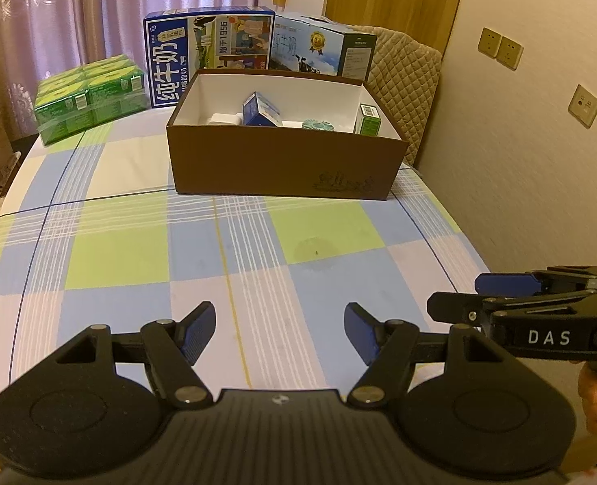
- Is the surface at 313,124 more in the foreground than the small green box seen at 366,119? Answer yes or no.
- no
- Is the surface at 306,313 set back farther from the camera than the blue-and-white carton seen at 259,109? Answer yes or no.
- no
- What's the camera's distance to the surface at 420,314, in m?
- It's 0.354 metres away.
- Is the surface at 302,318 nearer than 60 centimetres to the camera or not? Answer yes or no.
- yes
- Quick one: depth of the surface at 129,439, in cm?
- It's about 4.2 centimetres away.
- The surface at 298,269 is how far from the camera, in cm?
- It's roughly 37.8 centimetres from the lens.
